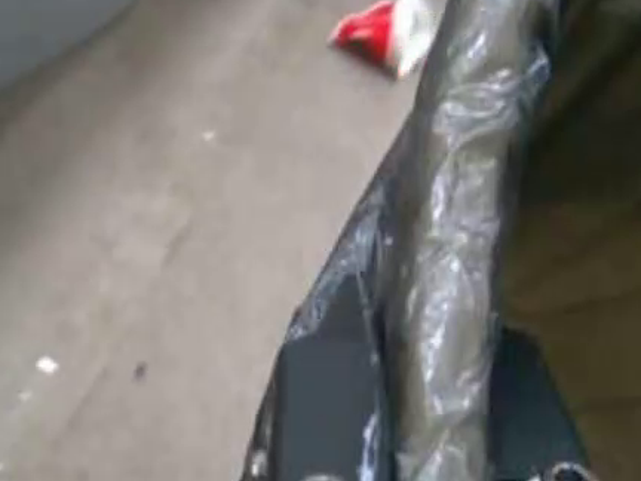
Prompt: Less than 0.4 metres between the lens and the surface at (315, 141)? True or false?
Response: false

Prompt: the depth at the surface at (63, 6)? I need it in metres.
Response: 0.69 metres

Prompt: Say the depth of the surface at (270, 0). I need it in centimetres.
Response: 97 centimetres

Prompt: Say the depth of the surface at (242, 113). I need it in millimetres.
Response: 819 millimetres

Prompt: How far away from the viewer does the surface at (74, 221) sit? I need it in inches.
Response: 25 inches

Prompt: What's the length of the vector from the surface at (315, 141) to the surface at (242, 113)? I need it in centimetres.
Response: 9 centimetres

